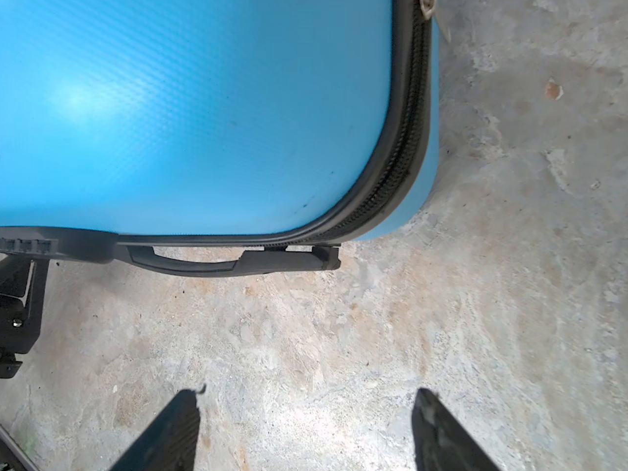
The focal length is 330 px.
- Compute the x-y correction (tool frame, no approach) needed to point the gripper at the suitcase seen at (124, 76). In cm, please. No need to be exact.
= 3 to the left / 8 up
